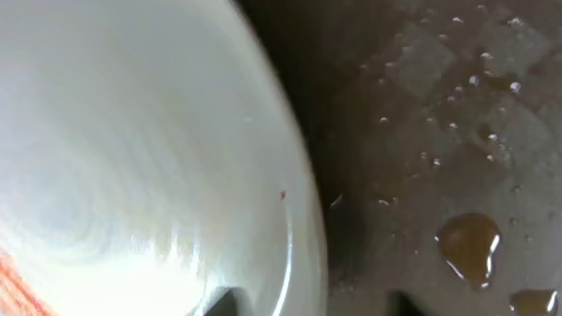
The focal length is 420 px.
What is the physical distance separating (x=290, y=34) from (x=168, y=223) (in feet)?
0.21

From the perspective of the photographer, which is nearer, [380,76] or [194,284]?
[380,76]

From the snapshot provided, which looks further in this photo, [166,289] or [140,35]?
[166,289]

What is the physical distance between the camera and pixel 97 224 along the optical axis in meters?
0.14

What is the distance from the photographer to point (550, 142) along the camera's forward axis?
0.283 ft

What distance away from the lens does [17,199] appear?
0.484ft

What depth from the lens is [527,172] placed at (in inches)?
3.54

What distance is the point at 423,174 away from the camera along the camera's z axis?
0.324ft

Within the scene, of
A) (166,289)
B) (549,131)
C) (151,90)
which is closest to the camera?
(549,131)

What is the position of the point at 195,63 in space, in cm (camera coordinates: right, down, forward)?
(-2.0, -2.3, 10.3)

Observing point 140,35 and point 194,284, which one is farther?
point 194,284

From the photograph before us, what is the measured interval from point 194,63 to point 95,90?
3.1cm

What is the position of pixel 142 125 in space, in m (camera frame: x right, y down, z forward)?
(-0.036, -0.009, 0.114)

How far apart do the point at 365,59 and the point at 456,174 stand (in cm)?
3.4

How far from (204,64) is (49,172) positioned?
69 millimetres

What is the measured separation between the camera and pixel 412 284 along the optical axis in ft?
0.36

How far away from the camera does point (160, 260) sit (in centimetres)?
13.3

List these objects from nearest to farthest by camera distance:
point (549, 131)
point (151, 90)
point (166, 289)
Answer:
point (549, 131) → point (151, 90) → point (166, 289)

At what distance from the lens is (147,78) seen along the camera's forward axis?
0.356 ft

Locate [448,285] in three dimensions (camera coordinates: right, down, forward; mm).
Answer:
(43, 33, 105)

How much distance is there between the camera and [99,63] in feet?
0.37

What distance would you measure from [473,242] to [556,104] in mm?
37

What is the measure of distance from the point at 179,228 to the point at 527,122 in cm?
9.5
